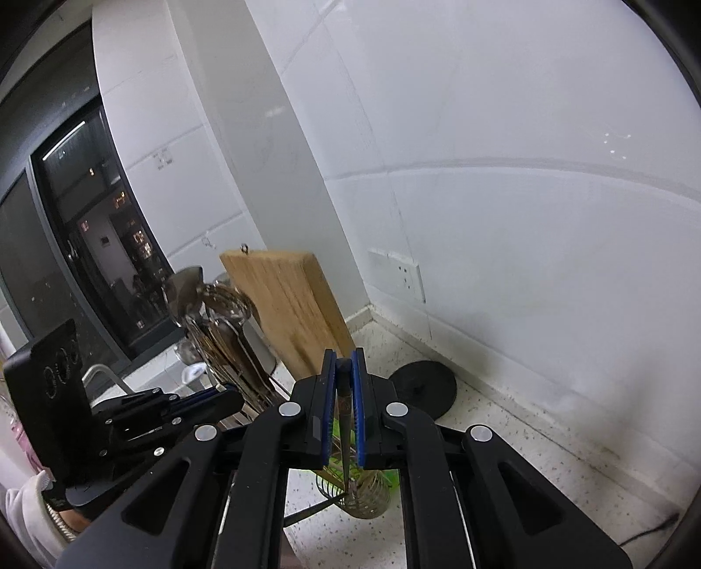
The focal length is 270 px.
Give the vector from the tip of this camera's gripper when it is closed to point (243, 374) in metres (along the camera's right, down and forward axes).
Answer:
(-0.120, 0.059, 0.160)

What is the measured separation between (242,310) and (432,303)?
1.129 ft

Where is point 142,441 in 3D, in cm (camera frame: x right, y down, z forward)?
(-11.5, 8.4, 10.3)

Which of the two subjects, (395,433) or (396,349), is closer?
(395,433)

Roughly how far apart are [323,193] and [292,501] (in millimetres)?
686

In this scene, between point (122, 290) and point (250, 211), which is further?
point (122, 290)

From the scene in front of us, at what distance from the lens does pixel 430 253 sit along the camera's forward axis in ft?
1.40

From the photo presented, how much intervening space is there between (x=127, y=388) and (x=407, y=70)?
970 millimetres

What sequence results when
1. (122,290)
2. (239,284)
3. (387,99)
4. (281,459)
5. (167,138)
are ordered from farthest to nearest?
(122,290) > (167,138) > (239,284) > (387,99) > (281,459)

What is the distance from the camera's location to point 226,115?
462 millimetres

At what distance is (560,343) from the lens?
263 mm

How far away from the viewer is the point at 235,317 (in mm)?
292

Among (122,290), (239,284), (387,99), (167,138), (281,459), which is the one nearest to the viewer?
(281,459)

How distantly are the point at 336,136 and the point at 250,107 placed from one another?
0.753 ft

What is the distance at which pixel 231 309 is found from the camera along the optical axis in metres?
0.34

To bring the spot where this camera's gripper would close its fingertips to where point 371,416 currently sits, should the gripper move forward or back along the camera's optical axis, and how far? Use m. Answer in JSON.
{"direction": "back", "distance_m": 0.051}

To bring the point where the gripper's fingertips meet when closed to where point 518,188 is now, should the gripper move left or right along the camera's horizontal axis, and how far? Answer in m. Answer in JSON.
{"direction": "right", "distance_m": 0.180}

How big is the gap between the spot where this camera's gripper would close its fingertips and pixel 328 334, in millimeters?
107

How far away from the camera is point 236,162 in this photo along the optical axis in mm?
514

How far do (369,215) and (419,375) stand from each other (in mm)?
352

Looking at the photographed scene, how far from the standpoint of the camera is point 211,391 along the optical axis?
0.535ft

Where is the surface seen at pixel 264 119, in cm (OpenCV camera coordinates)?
(-18.3, -39.6, 50.2)

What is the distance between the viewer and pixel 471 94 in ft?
0.65

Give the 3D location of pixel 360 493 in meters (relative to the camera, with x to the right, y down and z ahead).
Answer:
(0.018, 0.235, 0.253)

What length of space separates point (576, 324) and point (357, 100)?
0.44 meters

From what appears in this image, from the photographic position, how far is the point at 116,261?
2.294 feet

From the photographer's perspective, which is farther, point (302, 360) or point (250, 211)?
point (250, 211)
